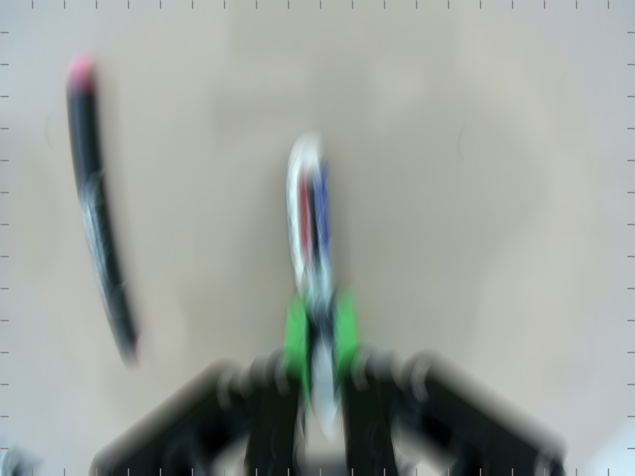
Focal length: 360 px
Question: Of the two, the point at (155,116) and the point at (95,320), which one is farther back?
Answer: The point at (95,320) lies farther out.

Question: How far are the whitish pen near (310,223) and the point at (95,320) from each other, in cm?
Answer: I get 12.2 centimeters.

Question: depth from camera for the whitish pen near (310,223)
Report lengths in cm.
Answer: I'd estimate 12.5 centimeters.

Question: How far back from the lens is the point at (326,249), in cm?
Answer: About 13.0 centimeters from the camera.

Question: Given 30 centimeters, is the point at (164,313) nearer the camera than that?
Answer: Yes

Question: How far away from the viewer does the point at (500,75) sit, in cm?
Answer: 10.9 centimeters or so.

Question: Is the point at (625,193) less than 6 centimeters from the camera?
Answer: No

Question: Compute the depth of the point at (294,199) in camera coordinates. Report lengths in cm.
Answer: It's about 12.3 centimeters away.

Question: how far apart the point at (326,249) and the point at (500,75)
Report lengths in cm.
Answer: Somewhere around 9.1 centimeters.

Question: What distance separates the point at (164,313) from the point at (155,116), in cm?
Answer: Close to 8.6 centimeters.

